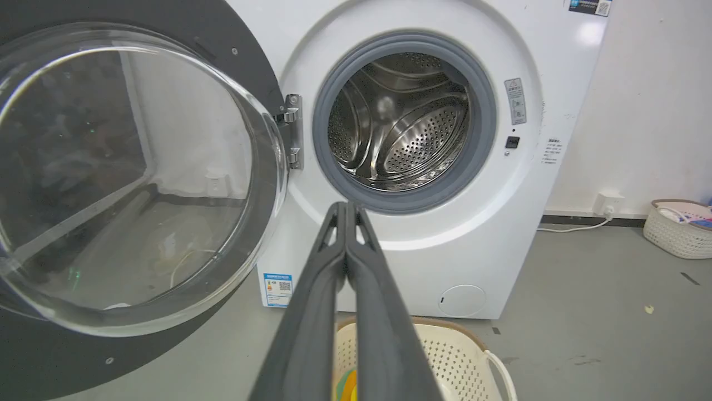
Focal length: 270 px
I want the depth gap: how far behind the surface at (651, 73) is the surface at (613, 194)? Use a full sentence.
Answer:
Taking the surface at (651, 73) as the reference, the surface at (613, 194) is farther away by 20.8 cm.
Find the depth of the surface at (214, 368). Use a full sentence.
Answer:
In this image, the depth of the surface at (214, 368) is roughly 57.9 cm.
Compute the depth of the surface at (352, 129) in camera coordinates. Use a full sentence.
Answer:
The surface at (352, 129) lies at roughly 86.9 cm from the camera.
